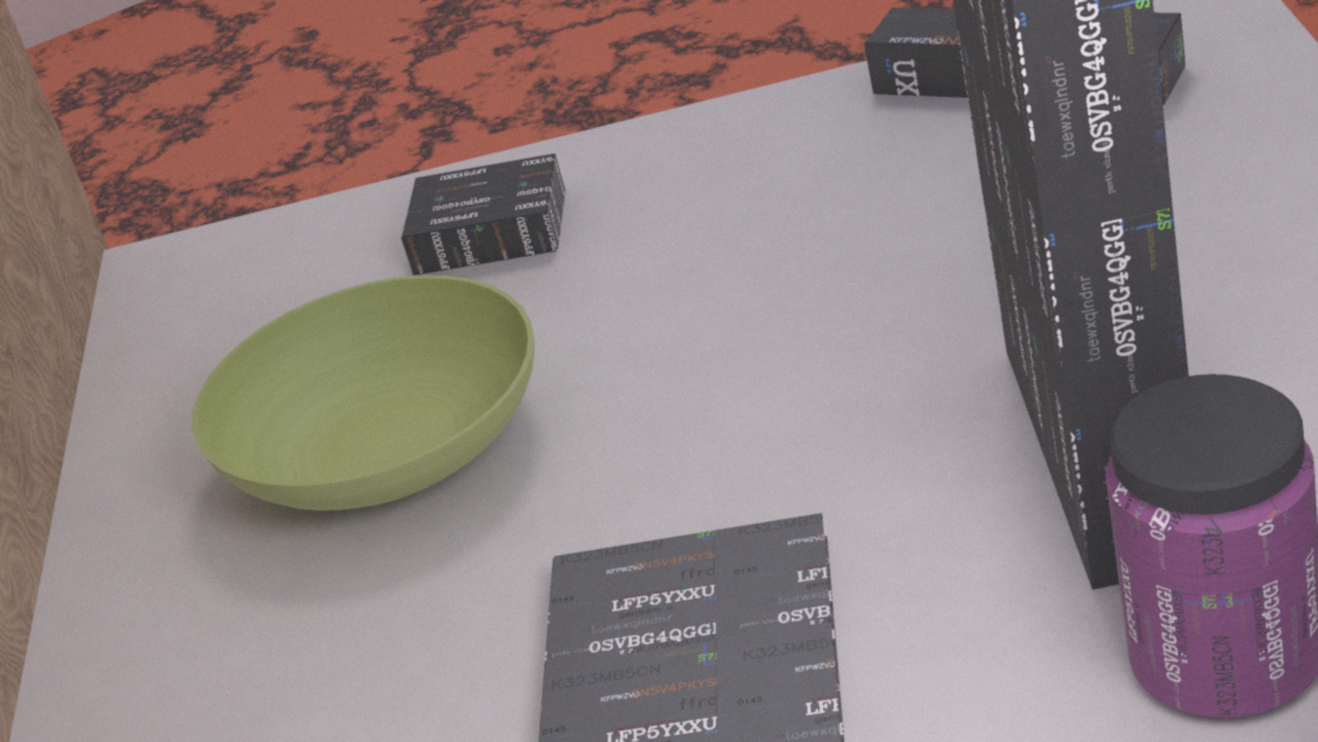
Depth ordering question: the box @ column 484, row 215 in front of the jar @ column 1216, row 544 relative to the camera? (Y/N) N
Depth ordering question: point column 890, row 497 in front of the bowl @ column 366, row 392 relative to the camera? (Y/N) Y
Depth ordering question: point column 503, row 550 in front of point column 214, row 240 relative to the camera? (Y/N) Y
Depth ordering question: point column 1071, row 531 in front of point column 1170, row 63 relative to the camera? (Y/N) Y
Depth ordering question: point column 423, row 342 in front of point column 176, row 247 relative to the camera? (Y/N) Y
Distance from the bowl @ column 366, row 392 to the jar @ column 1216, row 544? 53 cm
